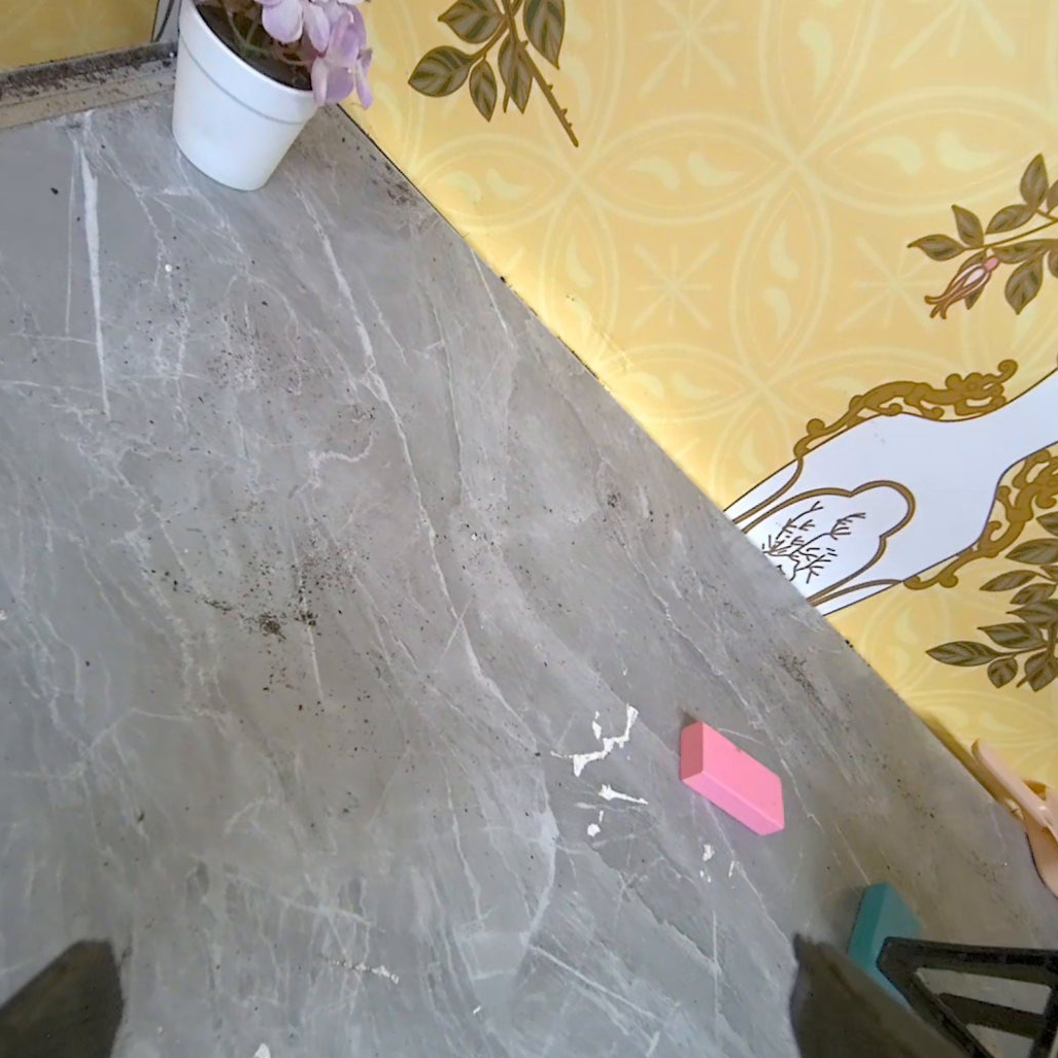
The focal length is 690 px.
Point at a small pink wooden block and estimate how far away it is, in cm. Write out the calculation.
Pixel: (720, 771)
Edge pixels: (681, 743), (784, 818)
Size in the image = √((784 - 681)² + (818 - 743)²) = 127 px
Real size ≈ 6.6 cm
Depth = focal length · real size / size in the image = 690 · 6.6 / 127 = 35.9 cm
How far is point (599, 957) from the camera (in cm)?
27.0
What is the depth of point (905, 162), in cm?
38.9
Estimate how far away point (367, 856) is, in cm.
23.4
